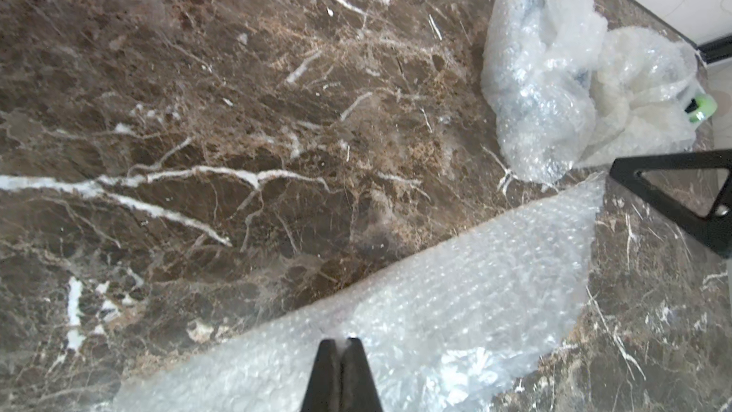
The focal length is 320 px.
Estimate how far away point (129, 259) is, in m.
0.204
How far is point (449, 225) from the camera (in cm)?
31.0
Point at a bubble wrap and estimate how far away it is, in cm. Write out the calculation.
Location: (545, 33)
Edges: (486, 42), (599, 56)
Apparent size = sqrt((599 - 486)^2 + (56 - 42)^2) = 114 px
Physical size ≈ 10.8 cm
Distance = focal length * physical size / apparent size = 320 * 10.8 / 114 = 30.3 cm
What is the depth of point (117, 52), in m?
0.215
